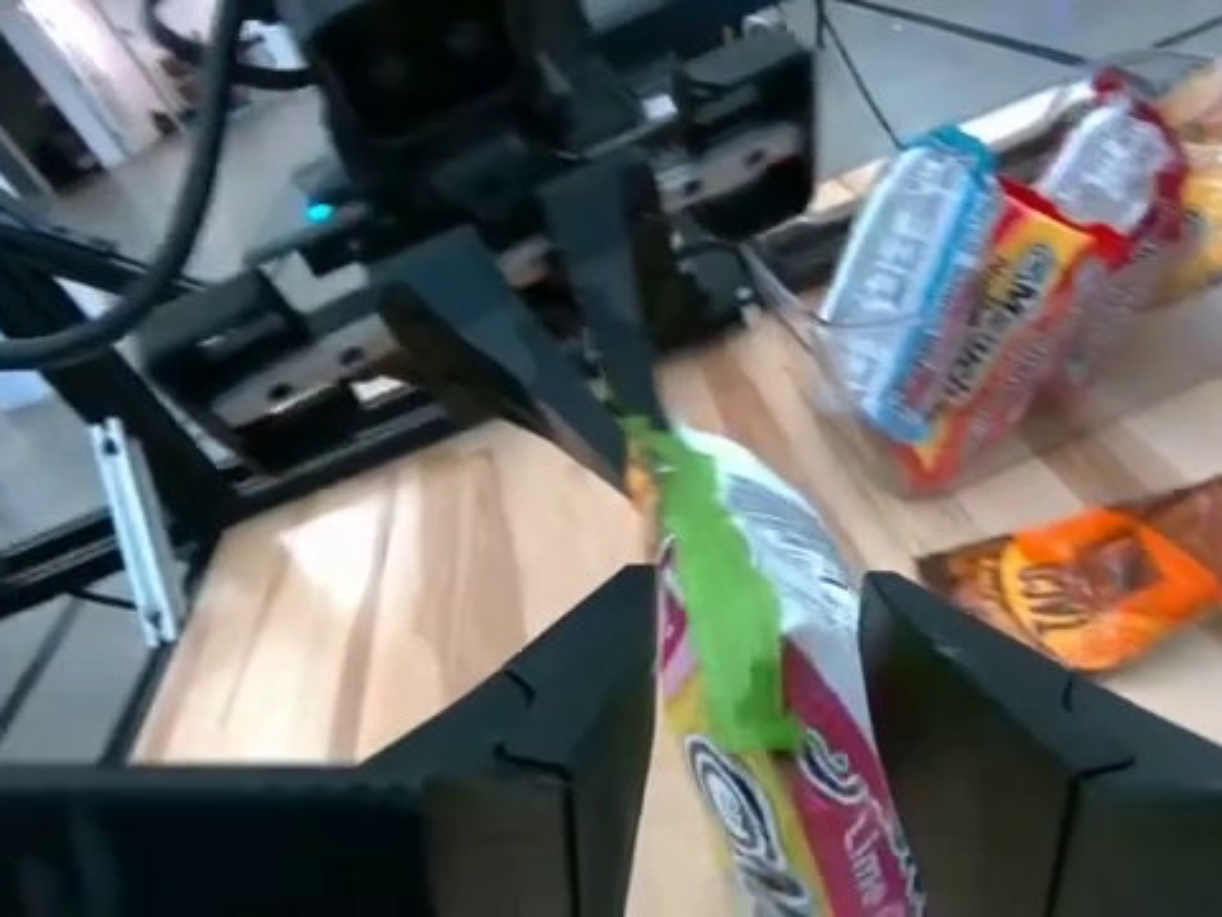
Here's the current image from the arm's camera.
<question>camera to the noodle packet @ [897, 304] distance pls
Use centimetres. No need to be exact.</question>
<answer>36 cm</answer>
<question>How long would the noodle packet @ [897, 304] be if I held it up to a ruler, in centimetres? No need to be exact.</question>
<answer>13 cm</answer>
